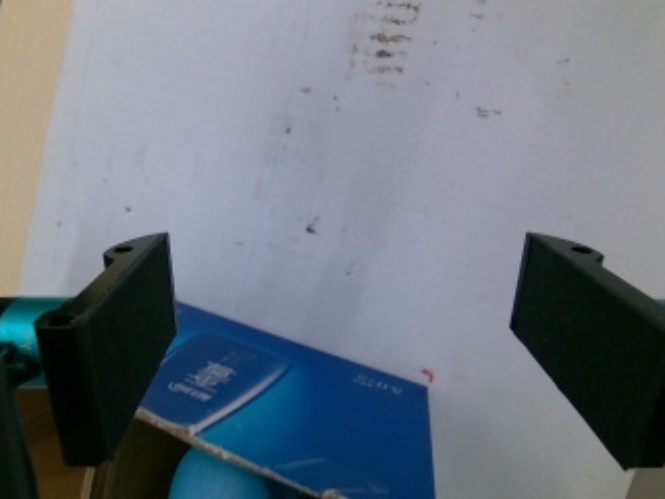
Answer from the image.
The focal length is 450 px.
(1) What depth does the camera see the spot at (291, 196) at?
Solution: roughly 13.3 in
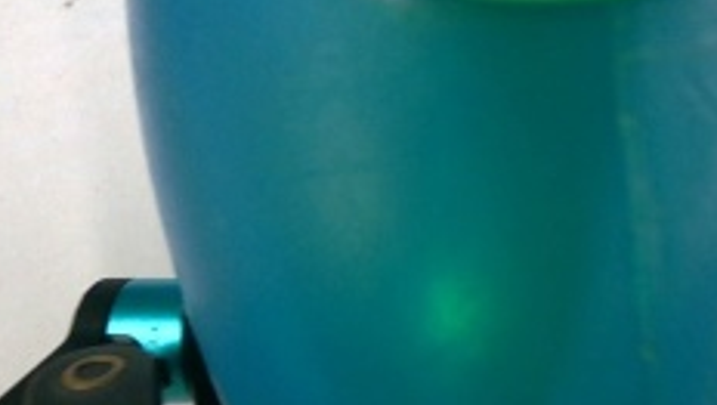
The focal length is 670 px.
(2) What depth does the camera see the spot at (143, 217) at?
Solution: roughly 8.5 in
